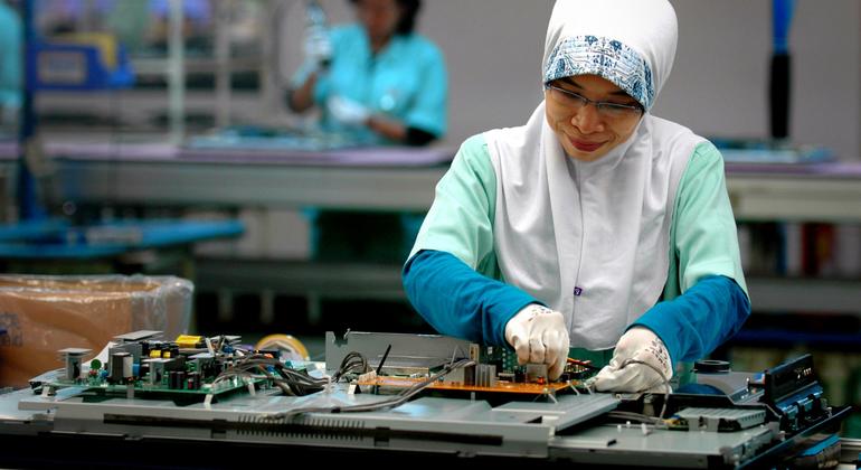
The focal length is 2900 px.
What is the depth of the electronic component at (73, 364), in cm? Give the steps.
Edges: (75, 347), (75, 380)
True span: about 4.0 cm
Span in the image = 380 - 347 = 33 px
Distance from the camera = focal length * true span / span in the image = 2900 * 4.0 / 33 = 351.5 cm
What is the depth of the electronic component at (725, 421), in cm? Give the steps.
Edges: (673, 417), (765, 419)
True span: about 10.7 cm
Span in the image = sqrt((765 - 673)^2 + (419 - 417)^2) = 92 px
Distance from the camera = focal length * true span / span in the image = 2900 * 10.7 / 92 = 337.3 cm
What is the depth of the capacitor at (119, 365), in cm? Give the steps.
Edges: (120, 351), (120, 383)
True span: about 3.8 cm
Span in the image = 383 - 351 = 32 px
Distance from the camera = focal length * true span / span in the image = 2900 * 3.8 / 32 = 344.4 cm
